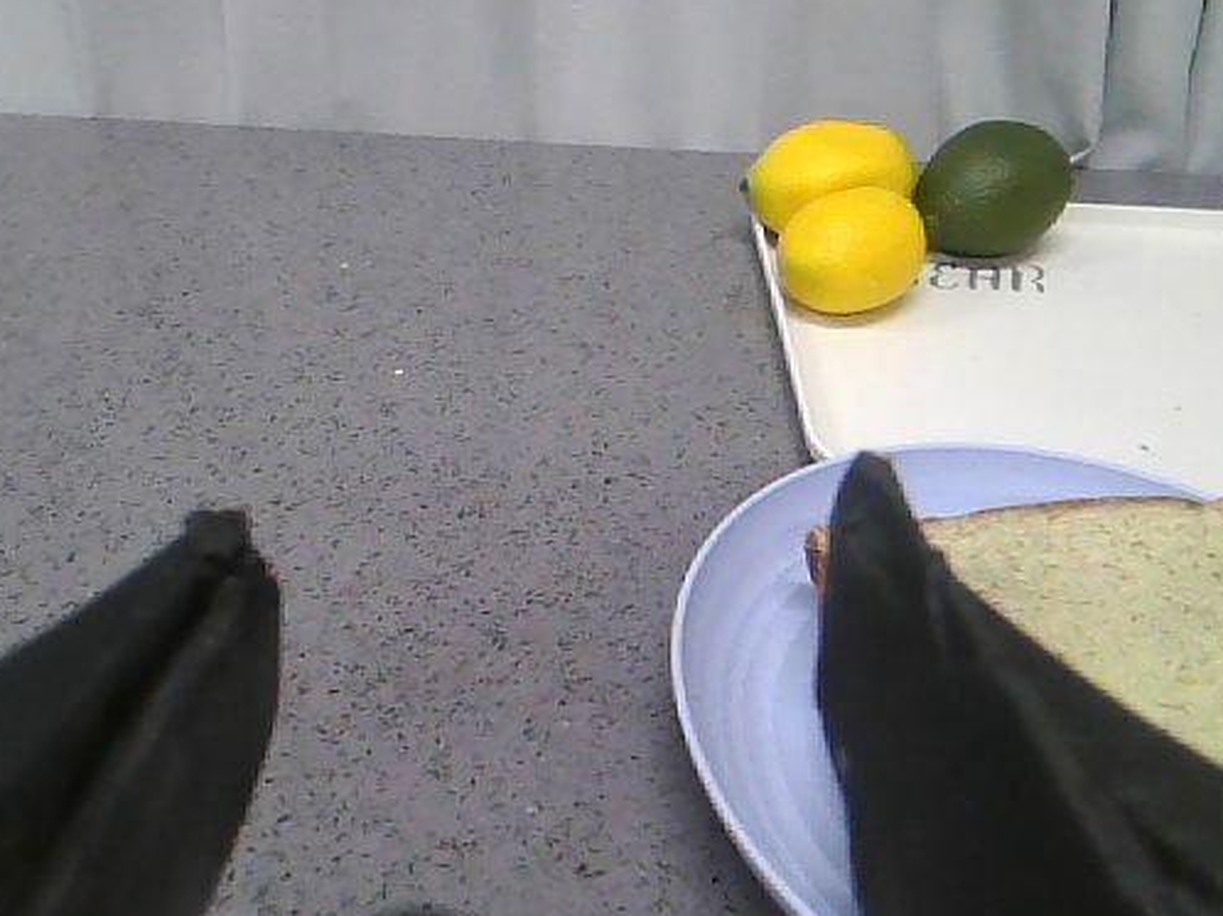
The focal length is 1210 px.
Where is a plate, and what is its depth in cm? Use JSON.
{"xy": [745, 632], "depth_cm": 36.3}
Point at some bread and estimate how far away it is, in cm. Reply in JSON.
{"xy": [1207, 615], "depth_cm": 30.6}
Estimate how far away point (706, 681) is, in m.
0.34
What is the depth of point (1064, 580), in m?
0.33
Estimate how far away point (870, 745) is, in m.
0.10
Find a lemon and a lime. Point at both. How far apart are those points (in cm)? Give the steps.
Lemon: pixel (853, 251), depth ≈ 52.6 cm
Lime: pixel (995, 185), depth ≈ 57.4 cm
Difference across the image ≈ 8.5 cm
Depth difference = 57.4 - 52.6 = 4.8 cm
Distance = √(difference across the image² + depth difference²) = √(8.5² + 4.8²) = 9.8 cm
